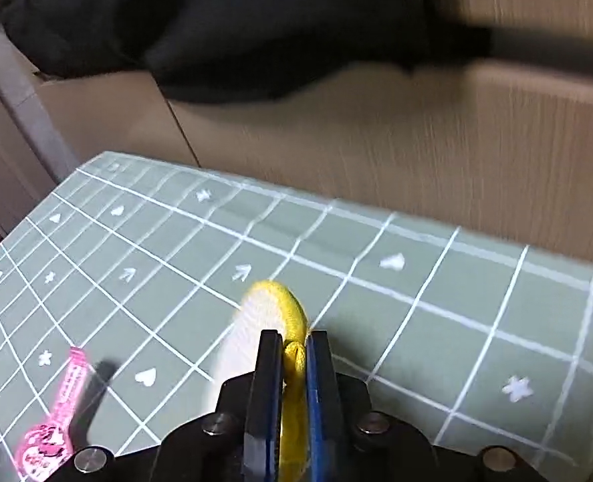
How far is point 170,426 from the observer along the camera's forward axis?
8.21 inches

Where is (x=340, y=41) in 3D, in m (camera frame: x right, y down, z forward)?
(0.022, -0.097, 0.184)

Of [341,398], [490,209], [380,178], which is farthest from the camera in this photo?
[380,178]

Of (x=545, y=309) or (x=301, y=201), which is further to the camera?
(x=301, y=201)

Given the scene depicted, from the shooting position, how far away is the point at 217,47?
23.3 centimetres

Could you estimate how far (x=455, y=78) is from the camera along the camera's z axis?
0.184 metres

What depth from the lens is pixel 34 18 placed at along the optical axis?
38.9 cm

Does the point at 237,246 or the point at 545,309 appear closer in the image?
the point at 545,309

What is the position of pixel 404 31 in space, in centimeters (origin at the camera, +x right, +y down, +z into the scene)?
(4.7, -9.0, 15.6)

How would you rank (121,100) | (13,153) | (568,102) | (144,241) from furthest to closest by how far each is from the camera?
(13,153)
(121,100)
(144,241)
(568,102)

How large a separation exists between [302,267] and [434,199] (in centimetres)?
9.6

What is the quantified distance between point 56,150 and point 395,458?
863 millimetres

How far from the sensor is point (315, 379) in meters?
0.095

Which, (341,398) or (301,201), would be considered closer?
(341,398)

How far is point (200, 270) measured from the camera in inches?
11.51

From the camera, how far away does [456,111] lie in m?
0.197

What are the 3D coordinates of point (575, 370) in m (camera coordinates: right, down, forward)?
(0.139, 0.065, 0.163)

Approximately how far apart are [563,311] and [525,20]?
0.149m

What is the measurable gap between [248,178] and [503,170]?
0.225m

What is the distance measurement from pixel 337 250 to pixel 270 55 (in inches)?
5.16

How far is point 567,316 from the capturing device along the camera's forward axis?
0.603 ft

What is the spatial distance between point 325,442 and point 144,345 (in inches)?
8.39

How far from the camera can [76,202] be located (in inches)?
16.87
